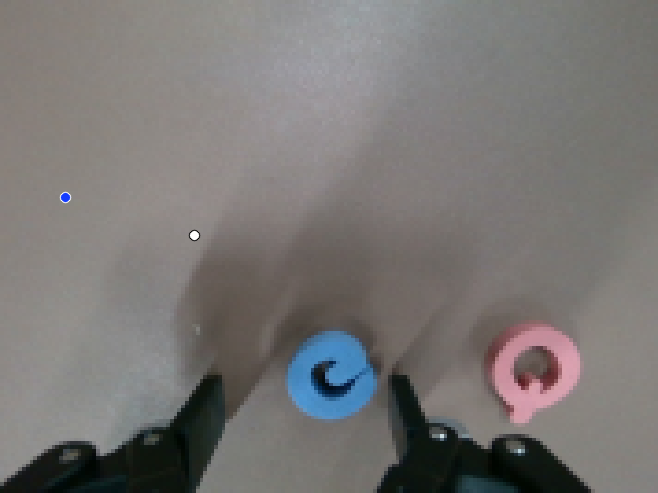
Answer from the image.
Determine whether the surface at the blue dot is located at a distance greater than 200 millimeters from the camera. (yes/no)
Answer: no
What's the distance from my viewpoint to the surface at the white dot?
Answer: Measured from the camera, the surface at the white dot is 142 millimeters away.
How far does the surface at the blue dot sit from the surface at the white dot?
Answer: The segment joining the surface at the white dot and the surface at the blue dot has a length of 47 millimeters.
